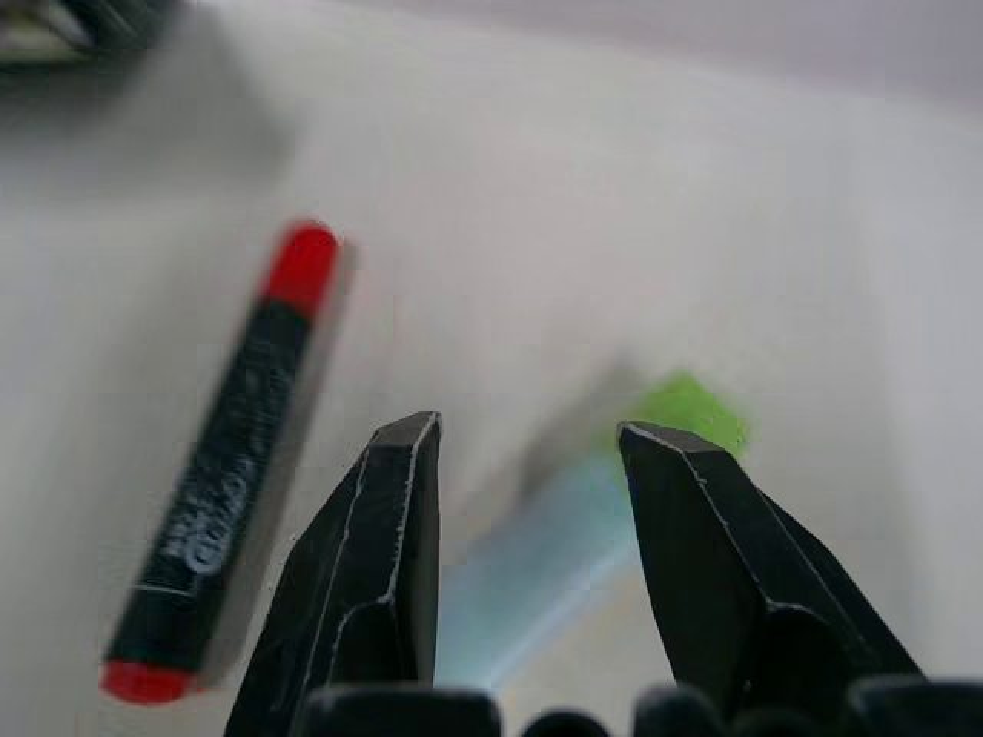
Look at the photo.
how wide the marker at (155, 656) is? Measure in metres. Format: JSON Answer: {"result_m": 0.017}
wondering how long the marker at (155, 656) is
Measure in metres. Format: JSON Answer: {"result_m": 0.125}
